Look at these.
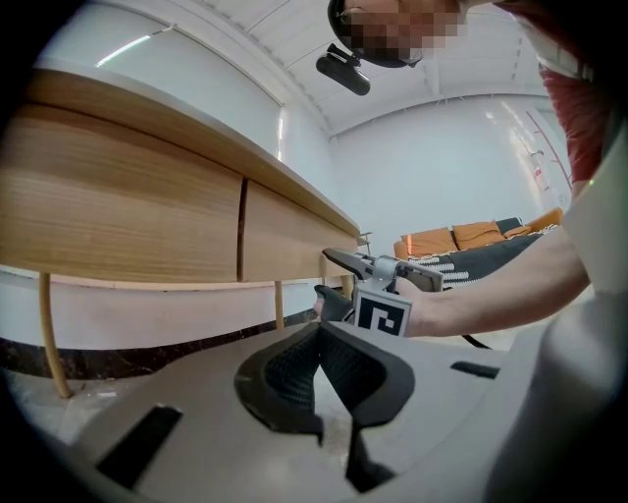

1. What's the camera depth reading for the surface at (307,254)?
23.2cm.
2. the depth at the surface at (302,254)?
22.1cm.
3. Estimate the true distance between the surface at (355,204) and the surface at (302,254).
194.0cm.
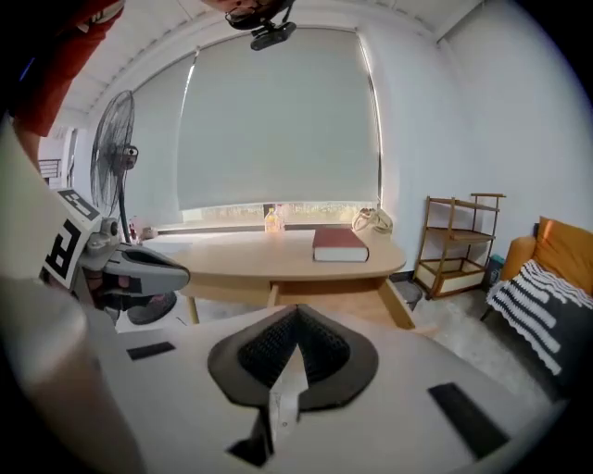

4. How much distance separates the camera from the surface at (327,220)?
109.7cm.
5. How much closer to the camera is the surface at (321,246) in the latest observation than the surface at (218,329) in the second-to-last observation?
10.6cm.
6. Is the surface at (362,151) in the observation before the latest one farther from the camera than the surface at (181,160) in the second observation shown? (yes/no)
Yes.
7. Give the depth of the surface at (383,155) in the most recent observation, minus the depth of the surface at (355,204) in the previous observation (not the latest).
-105.2cm.
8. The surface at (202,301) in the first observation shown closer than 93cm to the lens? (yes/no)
Yes.
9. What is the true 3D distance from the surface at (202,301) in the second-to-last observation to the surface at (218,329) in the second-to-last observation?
14.1cm.
